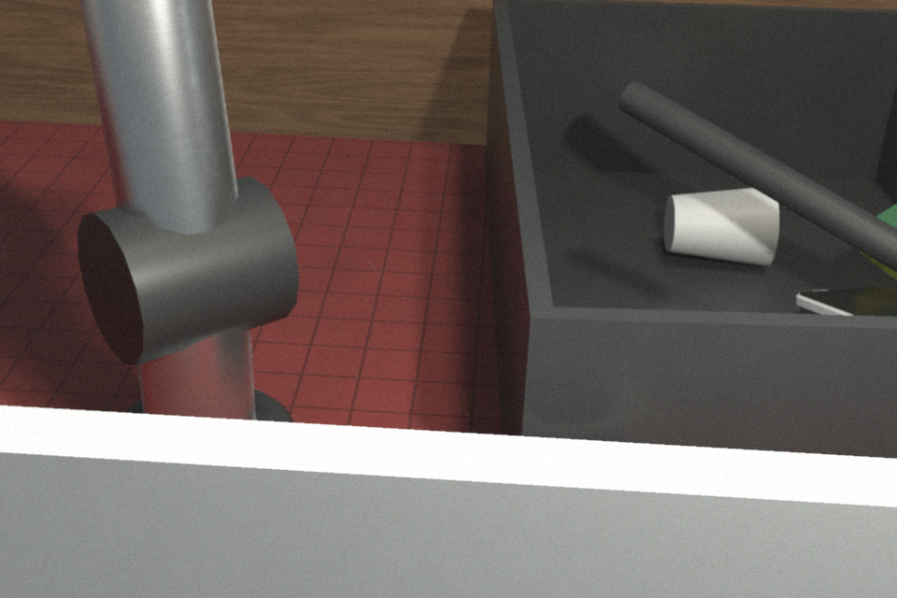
> Where along the depth axis is the cup seen at (723, 225), counting from the camera in centimeters?
98.8 centimeters from the camera.
> What's the range from the camera to pixel (27, 241) in centimeters?
Roughly 102.9 centimeters from the viewpoint.
> dist the cup seen at (723, 225) to pixel (19, 72) in centimeters?
My estimate is 82.2 centimeters.
